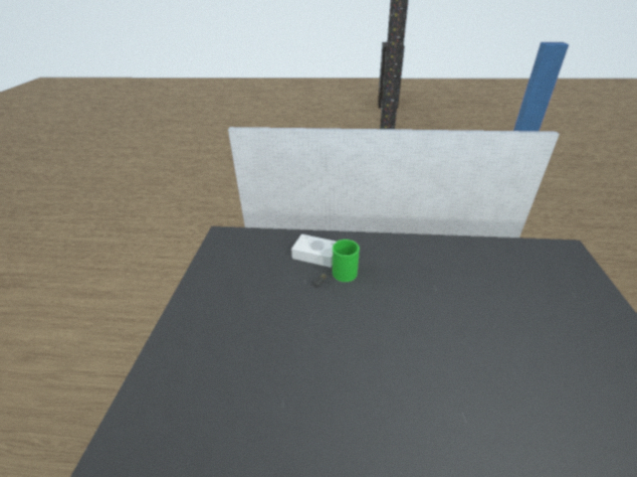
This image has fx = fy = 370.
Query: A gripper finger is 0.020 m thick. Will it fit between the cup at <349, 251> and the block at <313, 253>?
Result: Nope
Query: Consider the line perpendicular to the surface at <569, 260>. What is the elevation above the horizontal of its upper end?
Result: 90°
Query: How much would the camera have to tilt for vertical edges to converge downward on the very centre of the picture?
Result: 53°
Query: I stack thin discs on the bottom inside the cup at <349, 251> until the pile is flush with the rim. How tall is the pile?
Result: 0.080 m
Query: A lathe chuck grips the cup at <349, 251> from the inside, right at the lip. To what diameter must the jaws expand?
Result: 0.059 m
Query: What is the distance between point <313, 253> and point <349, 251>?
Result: 0.097 m
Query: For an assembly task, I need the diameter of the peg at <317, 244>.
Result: 0.034 m
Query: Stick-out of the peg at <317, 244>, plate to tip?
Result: 0.010 m
